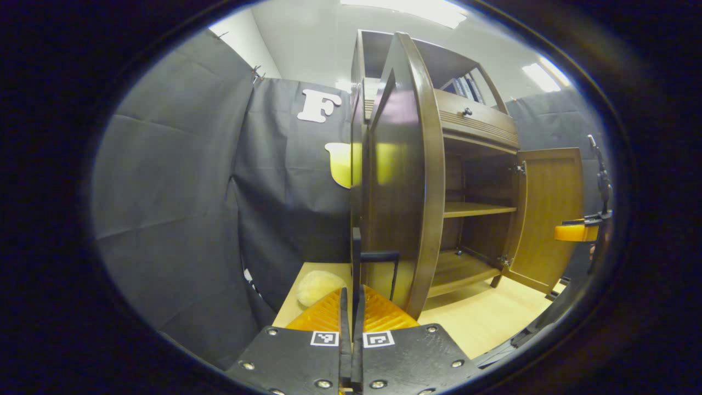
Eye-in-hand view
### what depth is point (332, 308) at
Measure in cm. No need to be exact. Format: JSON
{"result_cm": 10}

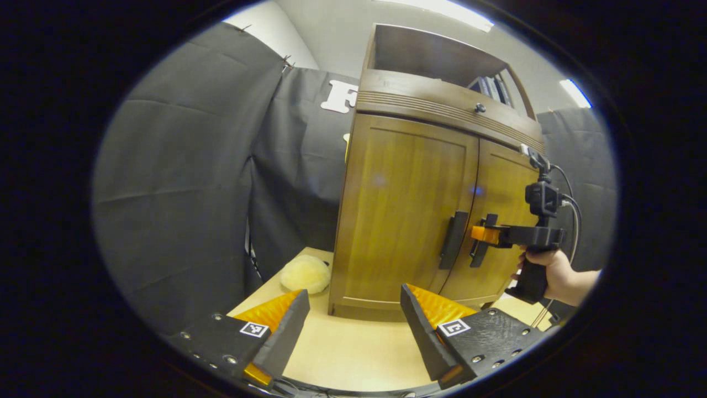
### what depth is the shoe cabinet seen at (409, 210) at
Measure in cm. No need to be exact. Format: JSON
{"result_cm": 26}

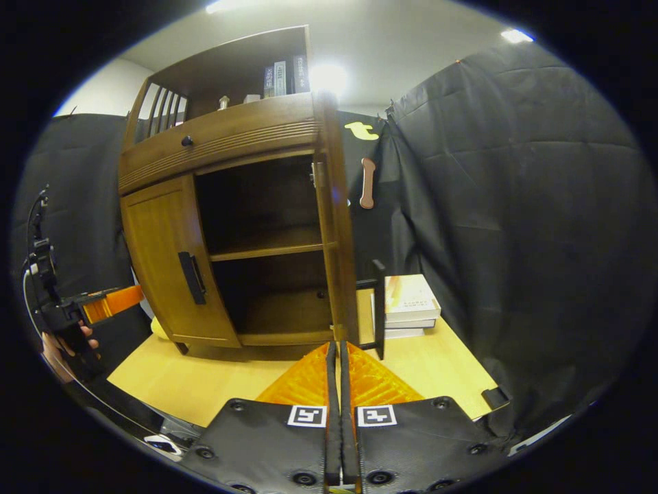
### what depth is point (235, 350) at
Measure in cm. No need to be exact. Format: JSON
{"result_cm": 61}

